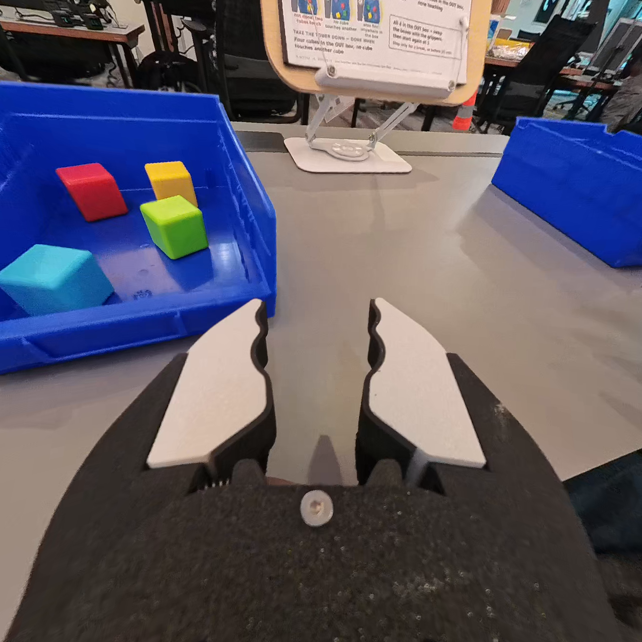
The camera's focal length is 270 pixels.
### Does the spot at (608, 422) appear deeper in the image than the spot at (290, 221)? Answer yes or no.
no

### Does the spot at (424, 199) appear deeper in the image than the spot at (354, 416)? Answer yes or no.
yes

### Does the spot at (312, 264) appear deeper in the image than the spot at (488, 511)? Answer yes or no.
yes

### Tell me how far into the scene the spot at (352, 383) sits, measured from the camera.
207 millimeters

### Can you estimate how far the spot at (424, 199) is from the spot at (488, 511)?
472 millimeters

